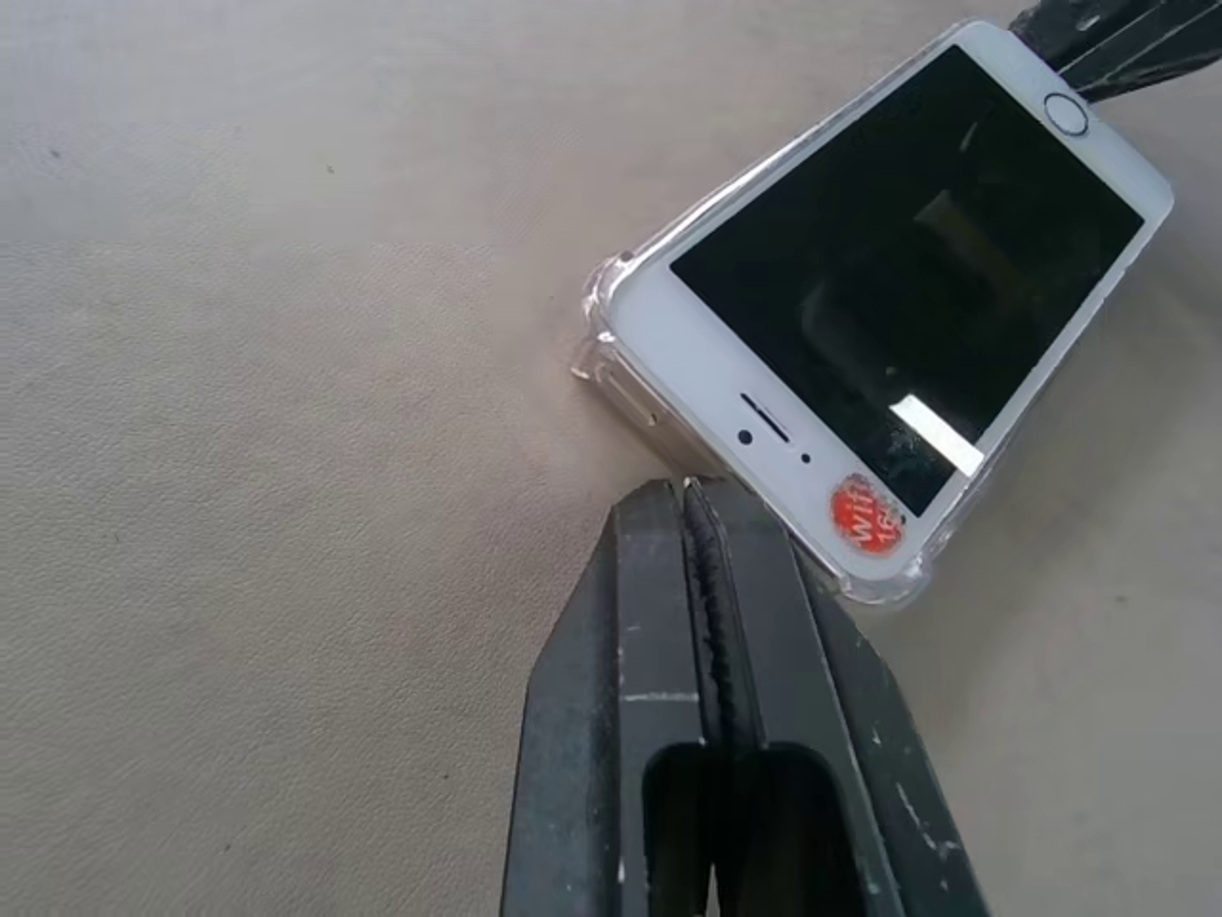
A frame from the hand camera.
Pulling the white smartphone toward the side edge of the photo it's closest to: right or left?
right
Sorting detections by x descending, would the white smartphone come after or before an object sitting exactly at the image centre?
before
